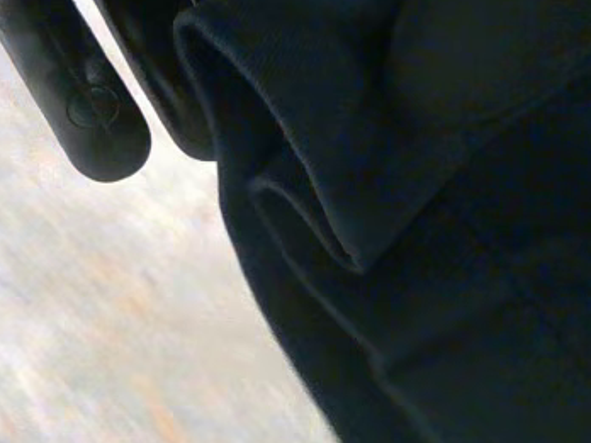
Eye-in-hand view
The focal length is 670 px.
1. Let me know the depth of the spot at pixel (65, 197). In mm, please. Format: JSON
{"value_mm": 678}
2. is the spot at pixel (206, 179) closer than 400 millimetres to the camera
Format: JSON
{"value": false}
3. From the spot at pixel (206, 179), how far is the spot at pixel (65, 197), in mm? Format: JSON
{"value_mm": 147}
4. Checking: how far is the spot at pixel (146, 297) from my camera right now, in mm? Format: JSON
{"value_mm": 671}
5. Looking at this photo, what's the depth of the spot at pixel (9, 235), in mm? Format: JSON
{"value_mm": 680}
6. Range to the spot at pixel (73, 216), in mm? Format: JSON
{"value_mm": 677}
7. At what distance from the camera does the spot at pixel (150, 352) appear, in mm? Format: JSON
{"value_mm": 669}
